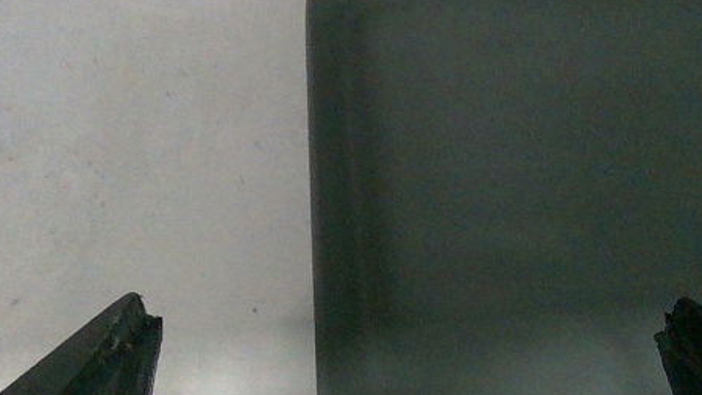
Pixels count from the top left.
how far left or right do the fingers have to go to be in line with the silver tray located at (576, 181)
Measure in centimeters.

Right by 4.5 cm

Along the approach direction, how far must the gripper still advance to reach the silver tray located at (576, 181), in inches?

2.1 in

